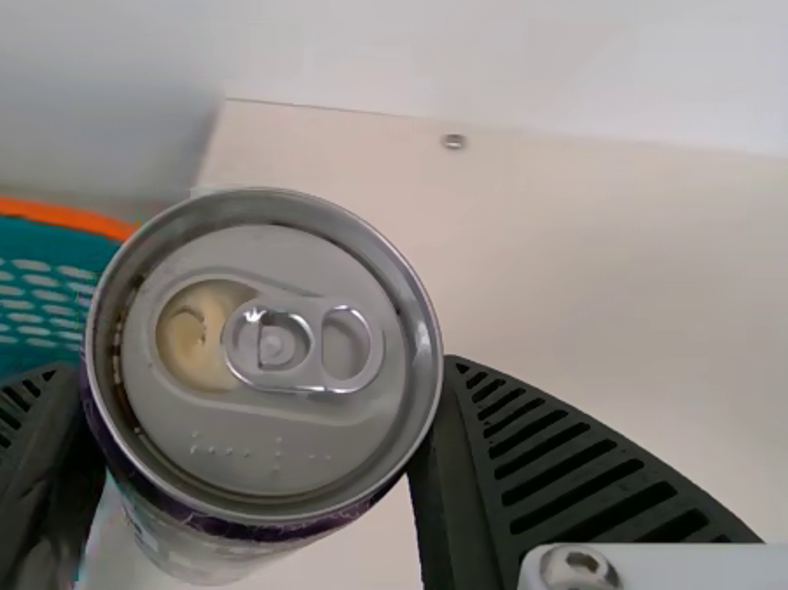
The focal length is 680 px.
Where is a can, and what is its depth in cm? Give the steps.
Pixel: (261, 374)
Edges: (192, 199), (329, 532)
Apparent size = √((329 − 192)² + (532 − 199)²) = 360 px
Physical size ≈ 5.8 cm
Depth = focal length × physical size ÷ apparent size = 680 × 5.8 ÷ 360 = 11.0 cm
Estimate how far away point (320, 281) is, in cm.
11.5
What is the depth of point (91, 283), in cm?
45.2
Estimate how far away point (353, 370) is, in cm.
11.0
